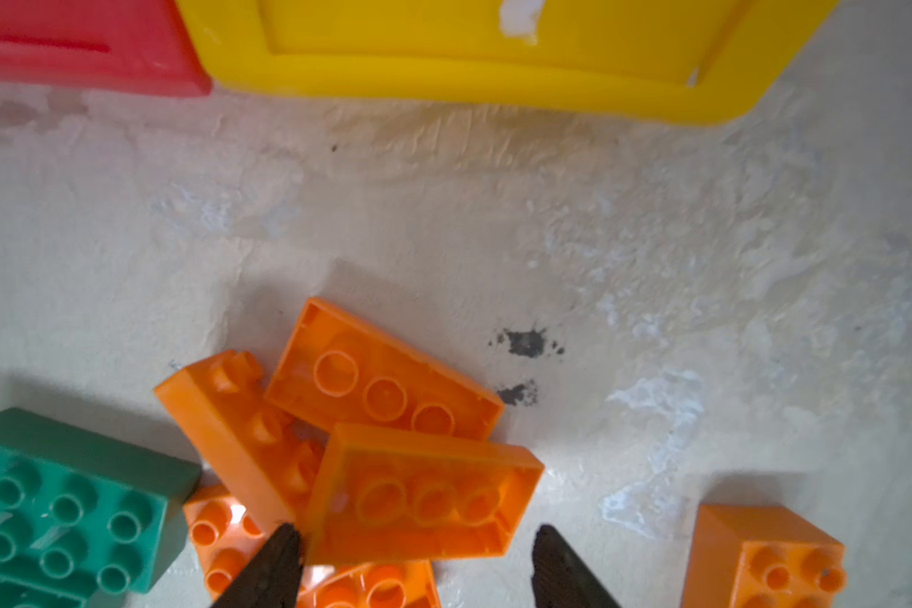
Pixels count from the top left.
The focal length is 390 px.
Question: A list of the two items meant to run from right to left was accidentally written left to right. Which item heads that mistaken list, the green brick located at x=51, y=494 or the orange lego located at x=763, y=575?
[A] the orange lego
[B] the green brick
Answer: [B] the green brick

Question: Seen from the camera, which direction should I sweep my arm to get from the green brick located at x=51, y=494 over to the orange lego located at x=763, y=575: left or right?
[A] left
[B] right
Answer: [B] right

